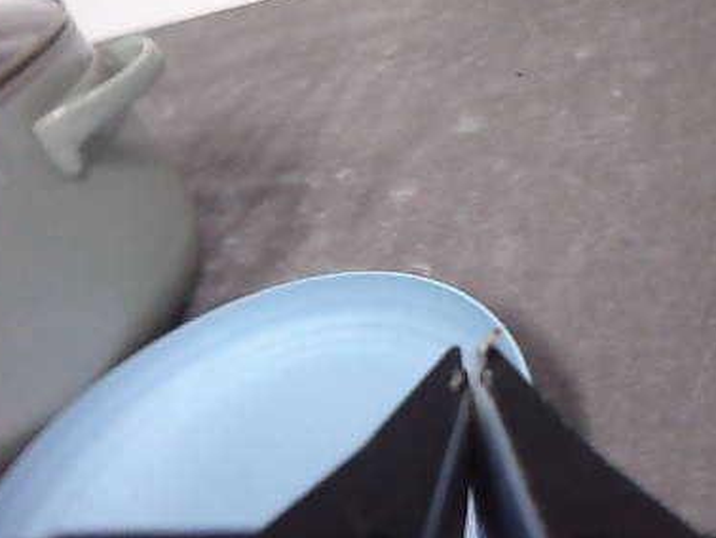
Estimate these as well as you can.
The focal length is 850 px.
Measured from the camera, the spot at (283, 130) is 561 mm away.
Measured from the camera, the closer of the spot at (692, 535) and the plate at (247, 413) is the spot at (692, 535).
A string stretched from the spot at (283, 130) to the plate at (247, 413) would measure 263 mm.
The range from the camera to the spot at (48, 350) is 344 mm.
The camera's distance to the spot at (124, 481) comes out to 338 mm.
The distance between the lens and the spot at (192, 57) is 757 mm.
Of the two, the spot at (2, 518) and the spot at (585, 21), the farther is the spot at (585, 21).
